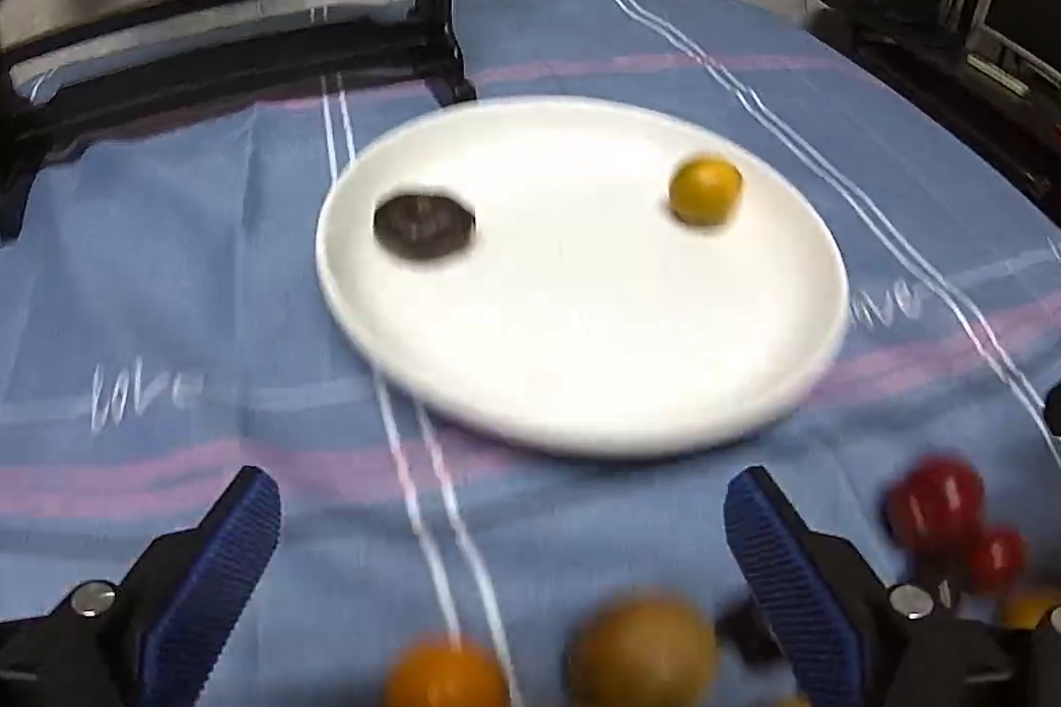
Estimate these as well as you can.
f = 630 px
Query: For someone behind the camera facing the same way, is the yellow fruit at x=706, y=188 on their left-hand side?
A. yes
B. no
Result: B
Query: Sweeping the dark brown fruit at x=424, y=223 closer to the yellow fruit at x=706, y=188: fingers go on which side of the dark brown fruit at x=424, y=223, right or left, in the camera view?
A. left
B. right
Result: A
